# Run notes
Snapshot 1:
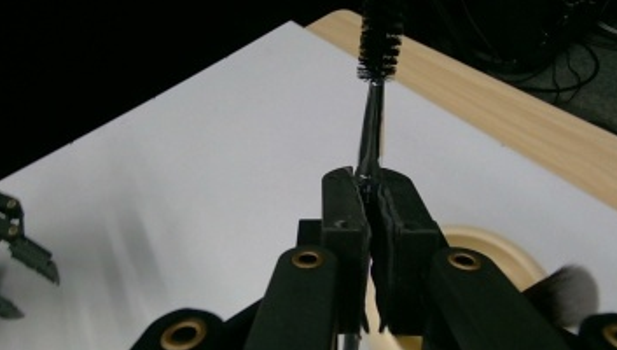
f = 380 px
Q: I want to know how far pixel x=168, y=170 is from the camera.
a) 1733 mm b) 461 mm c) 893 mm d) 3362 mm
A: b
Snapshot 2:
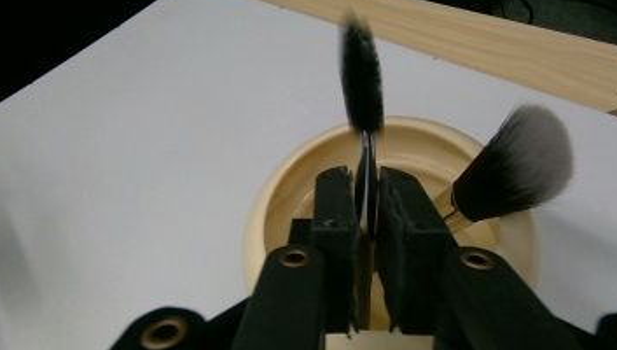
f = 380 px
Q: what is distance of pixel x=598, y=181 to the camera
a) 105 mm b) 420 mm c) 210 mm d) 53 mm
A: c
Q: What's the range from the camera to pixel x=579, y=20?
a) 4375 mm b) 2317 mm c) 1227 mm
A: c
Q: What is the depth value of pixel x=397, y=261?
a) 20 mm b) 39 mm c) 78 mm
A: c
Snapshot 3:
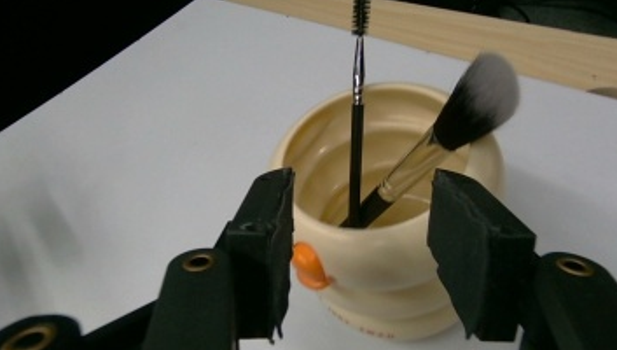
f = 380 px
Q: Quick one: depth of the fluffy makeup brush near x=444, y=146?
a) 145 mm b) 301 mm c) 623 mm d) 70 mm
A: a
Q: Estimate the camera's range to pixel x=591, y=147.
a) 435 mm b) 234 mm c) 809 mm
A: b
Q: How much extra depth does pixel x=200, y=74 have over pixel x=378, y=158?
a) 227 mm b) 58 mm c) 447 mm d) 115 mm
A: a
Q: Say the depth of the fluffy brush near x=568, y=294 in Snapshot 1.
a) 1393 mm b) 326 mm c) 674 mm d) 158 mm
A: d
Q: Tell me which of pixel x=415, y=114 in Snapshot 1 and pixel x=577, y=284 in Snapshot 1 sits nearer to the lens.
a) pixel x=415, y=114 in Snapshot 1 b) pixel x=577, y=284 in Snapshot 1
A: b
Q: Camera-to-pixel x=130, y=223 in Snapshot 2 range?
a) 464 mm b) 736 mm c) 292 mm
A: c
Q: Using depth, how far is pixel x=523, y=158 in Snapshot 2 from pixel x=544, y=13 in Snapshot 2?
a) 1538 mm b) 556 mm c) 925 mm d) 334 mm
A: a
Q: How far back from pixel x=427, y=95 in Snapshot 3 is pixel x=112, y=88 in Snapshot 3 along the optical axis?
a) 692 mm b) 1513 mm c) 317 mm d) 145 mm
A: c
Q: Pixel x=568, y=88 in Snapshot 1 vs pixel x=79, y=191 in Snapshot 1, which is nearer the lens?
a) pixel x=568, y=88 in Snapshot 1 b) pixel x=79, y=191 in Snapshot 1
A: b
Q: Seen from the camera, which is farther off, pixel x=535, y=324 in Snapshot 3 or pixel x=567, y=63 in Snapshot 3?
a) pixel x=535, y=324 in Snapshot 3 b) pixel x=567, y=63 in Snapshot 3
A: b
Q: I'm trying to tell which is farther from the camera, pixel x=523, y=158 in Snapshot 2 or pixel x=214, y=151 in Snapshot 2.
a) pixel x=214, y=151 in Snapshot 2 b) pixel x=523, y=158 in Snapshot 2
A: a
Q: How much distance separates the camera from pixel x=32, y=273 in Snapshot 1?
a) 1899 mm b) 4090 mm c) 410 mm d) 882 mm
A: c
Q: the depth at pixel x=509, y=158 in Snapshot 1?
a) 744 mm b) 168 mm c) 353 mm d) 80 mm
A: c
